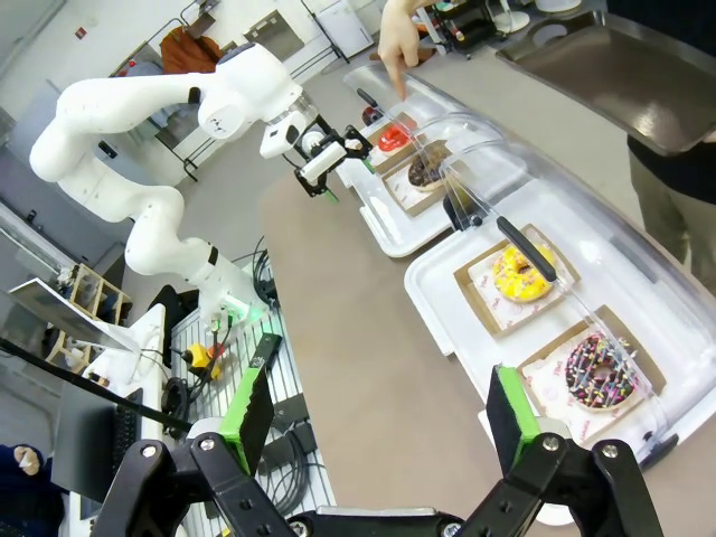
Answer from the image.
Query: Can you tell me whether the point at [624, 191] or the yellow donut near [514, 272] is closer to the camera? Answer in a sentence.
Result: The yellow donut near [514, 272] is the nearer one.
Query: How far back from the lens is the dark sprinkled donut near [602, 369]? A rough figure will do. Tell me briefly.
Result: About 40 centimetres.
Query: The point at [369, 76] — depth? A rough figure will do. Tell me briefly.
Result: Estimated at 80 centimetres.
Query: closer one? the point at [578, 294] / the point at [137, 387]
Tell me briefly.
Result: The point at [578, 294], it seems.
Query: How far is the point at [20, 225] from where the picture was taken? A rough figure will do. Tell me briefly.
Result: 330 centimetres from the camera.
